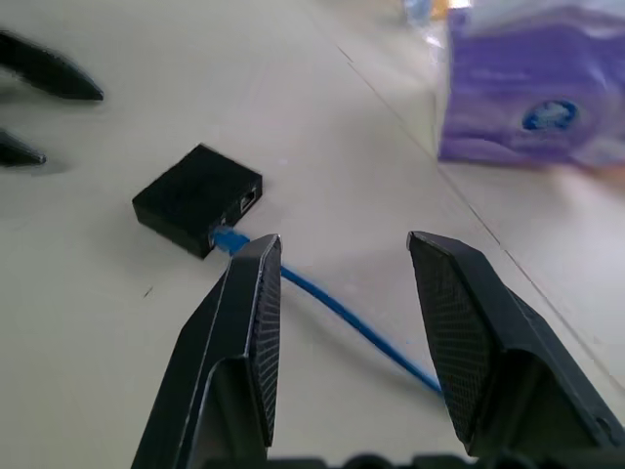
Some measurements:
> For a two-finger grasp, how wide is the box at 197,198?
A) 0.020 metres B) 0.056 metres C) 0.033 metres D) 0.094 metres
B
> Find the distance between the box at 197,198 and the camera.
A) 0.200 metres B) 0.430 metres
A
